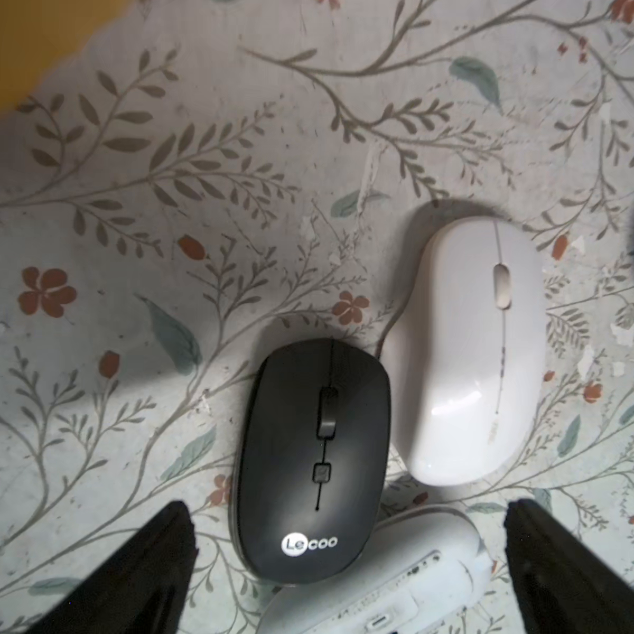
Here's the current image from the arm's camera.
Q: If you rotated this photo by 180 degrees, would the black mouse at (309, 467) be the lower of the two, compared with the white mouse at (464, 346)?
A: No
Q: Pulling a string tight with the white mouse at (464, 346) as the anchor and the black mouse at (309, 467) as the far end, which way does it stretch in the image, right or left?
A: Left
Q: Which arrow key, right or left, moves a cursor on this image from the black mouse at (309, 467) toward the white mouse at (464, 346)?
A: Right
